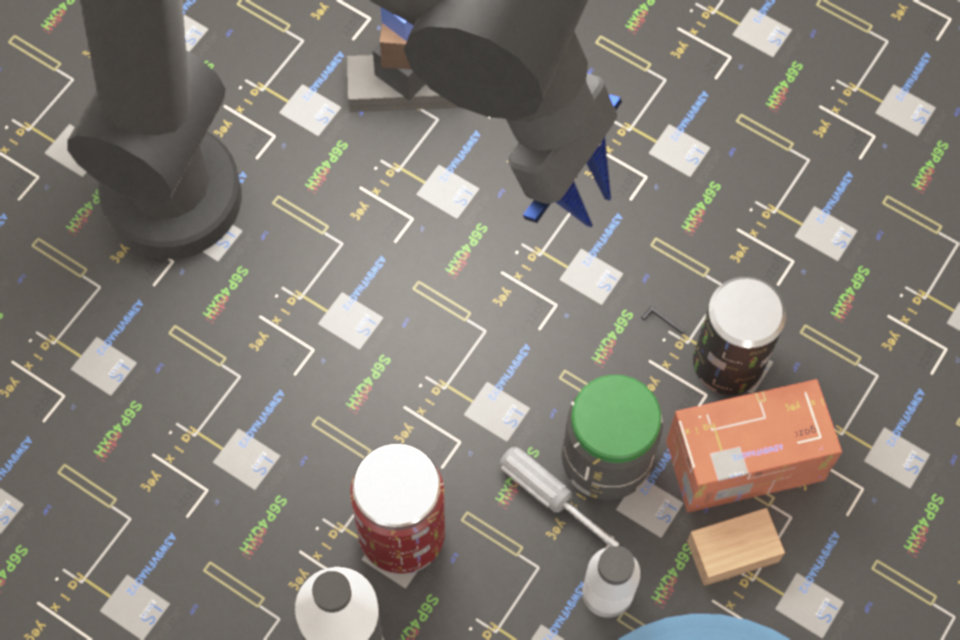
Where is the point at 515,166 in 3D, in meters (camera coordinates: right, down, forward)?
(0.025, -0.110, 1.242)

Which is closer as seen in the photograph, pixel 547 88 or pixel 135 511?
pixel 547 88

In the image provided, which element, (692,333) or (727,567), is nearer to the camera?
(727,567)

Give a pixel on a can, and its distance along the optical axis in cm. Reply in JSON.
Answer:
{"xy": [738, 335], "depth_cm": 146.9}

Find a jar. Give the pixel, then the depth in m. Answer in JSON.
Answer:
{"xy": [611, 437], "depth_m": 1.442}

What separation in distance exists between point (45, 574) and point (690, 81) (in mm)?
771

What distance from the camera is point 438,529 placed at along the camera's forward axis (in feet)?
4.747

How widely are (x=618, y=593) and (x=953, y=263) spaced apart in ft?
1.572

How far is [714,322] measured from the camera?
147.6 cm

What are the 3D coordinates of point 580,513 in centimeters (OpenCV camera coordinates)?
(8.8, 17.0, 151.5)

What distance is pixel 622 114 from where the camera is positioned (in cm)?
169.4

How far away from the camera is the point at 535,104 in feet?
3.778

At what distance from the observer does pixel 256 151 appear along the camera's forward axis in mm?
1673

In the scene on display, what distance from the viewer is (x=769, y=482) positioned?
1.508m

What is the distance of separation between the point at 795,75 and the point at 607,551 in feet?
1.844

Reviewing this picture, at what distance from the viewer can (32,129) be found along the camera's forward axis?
66.15 inches

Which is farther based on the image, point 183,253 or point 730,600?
point 183,253

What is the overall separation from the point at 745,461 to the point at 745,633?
146mm

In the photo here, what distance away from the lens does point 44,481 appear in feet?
5.047
